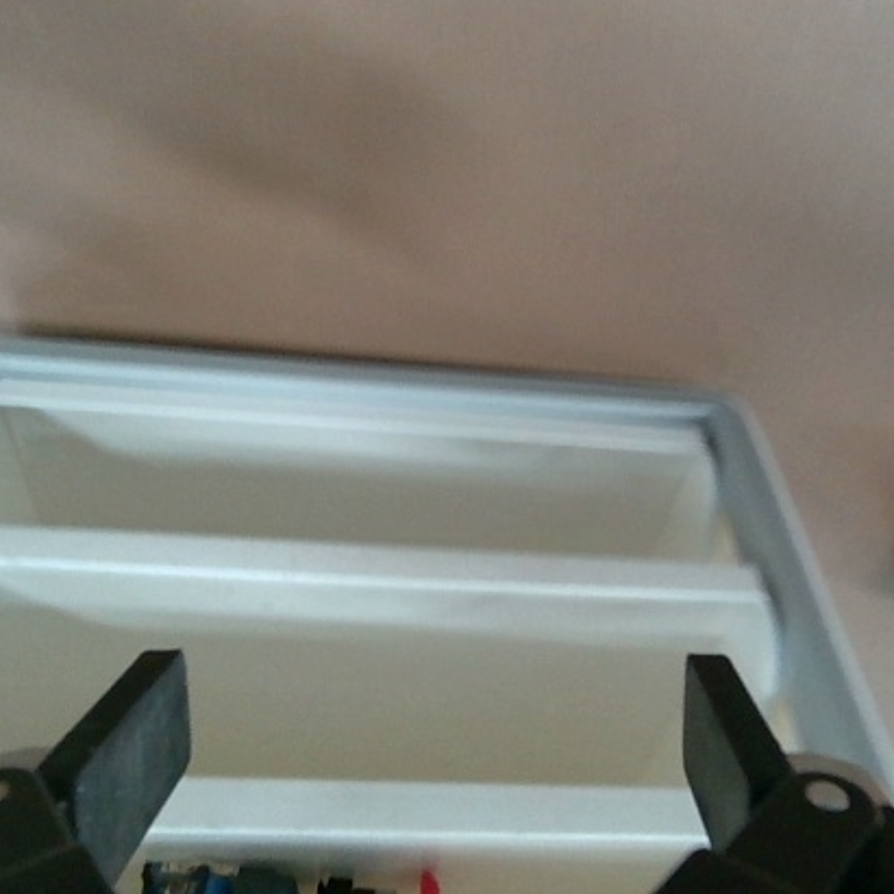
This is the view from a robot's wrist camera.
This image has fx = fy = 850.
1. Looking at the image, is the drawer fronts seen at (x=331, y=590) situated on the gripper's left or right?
Left.
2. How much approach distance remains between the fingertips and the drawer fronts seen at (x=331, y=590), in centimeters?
About 7.5 centimeters.
